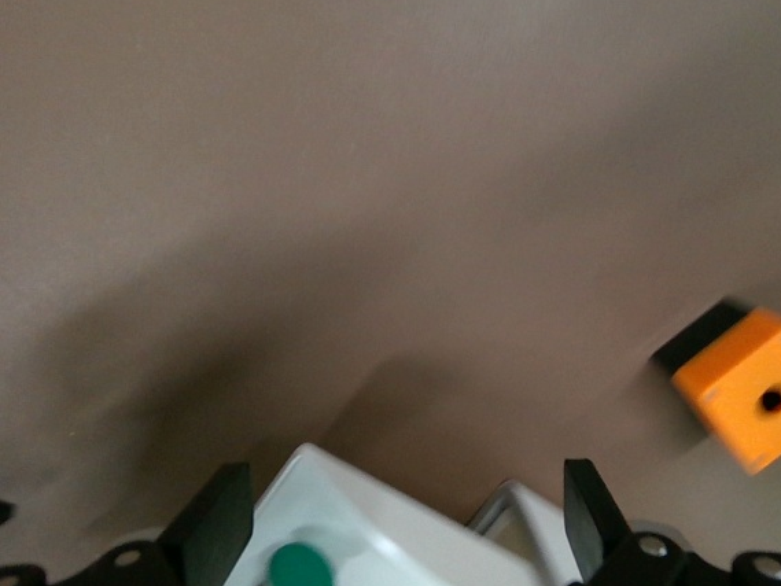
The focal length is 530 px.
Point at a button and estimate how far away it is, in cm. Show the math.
Pixel: (302, 571)
Endpoints: (268, 572), (334, 572)
Size in the image = 334 - 268 = 66 px
Actual size ≈ 3.4 cm
Depth = focal length × actual size / size in the image = 530 × 3.4 / 66 = 27.3 cm
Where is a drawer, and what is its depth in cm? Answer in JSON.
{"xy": [383, 534], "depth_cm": 27.5}
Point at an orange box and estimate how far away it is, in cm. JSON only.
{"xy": [759, 391], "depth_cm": 33.4}
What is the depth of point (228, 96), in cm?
31.1
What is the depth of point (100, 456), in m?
0.354
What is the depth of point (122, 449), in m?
0.355
